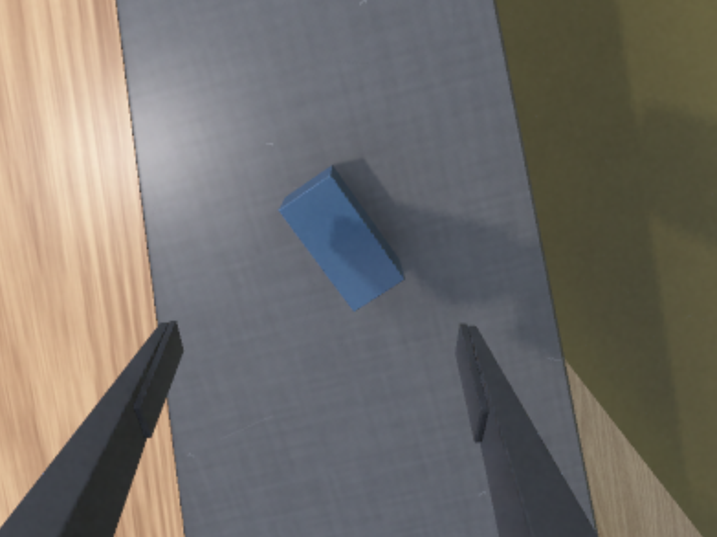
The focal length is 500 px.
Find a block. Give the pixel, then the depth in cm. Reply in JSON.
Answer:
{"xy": [341, 239], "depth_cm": 21.6}

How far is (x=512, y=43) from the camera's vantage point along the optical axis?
825 millimetres

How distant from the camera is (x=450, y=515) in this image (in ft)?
0.996

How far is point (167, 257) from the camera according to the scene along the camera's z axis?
0.801ft

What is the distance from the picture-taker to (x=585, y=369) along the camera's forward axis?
0.991 m

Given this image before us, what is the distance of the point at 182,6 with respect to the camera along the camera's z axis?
200 millimetres

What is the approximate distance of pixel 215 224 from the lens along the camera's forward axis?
23.8 centimetres

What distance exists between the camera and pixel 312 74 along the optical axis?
8.38 inches
